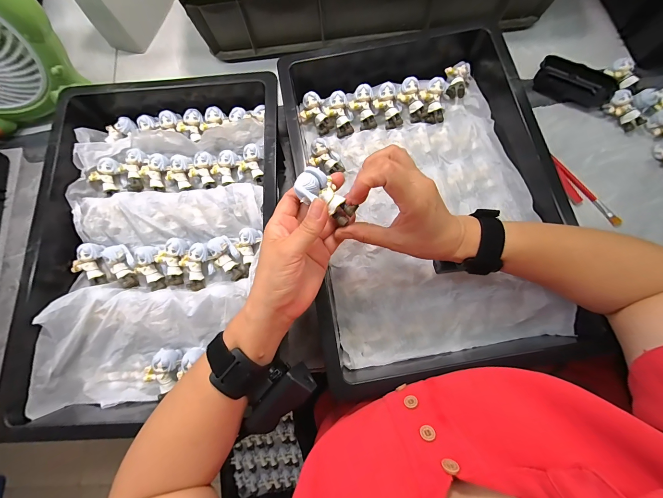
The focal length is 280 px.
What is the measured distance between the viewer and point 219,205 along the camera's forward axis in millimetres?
377

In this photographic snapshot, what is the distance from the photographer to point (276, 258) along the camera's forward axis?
0.230 metres

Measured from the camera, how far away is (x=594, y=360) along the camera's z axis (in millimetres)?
291

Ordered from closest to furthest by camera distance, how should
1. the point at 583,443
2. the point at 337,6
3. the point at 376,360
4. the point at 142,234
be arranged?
the point at 583,443 → the point at 376,360 → the point at 142,234 → the point at 337,6

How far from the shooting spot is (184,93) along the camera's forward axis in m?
0.426

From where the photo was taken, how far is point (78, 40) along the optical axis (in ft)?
1.726

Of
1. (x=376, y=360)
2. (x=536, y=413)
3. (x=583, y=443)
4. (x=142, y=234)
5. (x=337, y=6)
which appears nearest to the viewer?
(x=583, y=443)

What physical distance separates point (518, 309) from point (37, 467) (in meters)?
2.328

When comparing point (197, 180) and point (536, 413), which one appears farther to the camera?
point (197, 180)

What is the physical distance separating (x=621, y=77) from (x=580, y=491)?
57.6cm

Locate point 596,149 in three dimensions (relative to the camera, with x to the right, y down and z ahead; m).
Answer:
(0.417, -0.156, 0.440)

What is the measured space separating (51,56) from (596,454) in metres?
0.721

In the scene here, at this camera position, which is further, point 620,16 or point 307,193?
point 620,16

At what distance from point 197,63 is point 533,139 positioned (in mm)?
557

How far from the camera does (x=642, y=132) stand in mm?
422

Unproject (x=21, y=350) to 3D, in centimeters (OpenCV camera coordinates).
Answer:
(-35.5, 11.6, 32.1)

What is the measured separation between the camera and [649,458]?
15.2 centimetres

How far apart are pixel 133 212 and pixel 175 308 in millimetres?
144

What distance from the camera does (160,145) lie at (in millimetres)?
403

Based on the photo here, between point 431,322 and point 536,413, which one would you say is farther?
point 431,322

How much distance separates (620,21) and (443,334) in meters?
0.577

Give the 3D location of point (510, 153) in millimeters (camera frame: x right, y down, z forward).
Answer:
(252, -134, 393)

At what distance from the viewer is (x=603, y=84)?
434 mm
